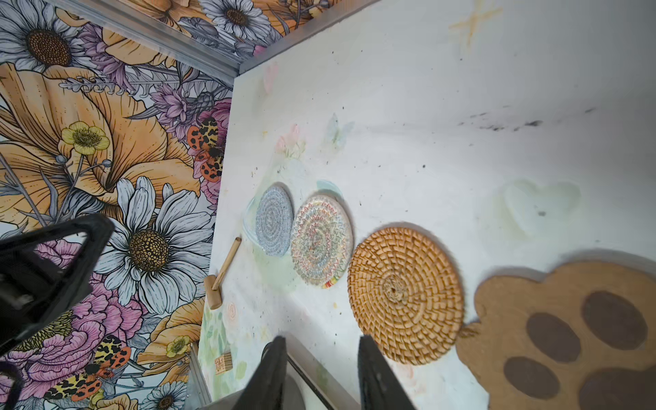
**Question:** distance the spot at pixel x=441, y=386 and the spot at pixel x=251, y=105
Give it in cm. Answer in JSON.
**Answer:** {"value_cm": 50.1}

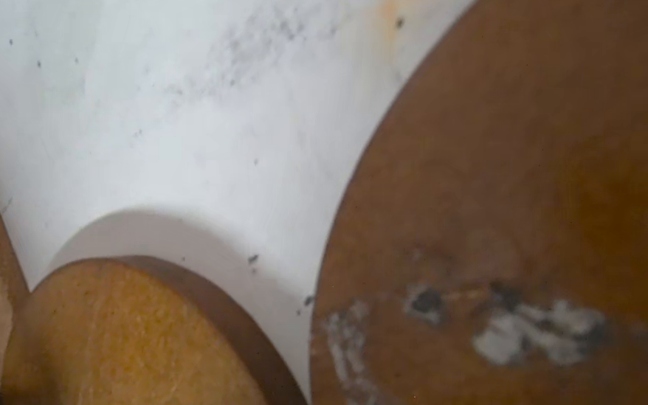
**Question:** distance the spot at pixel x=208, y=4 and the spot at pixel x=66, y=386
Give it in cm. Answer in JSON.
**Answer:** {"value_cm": 8.8}

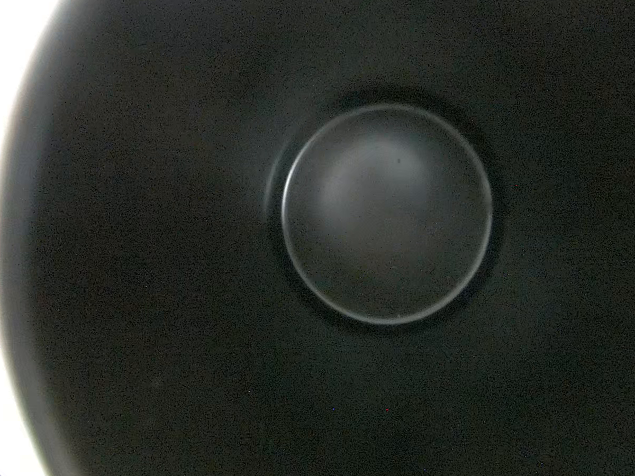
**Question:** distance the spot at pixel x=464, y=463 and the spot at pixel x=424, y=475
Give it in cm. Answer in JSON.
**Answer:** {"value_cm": 0.8}

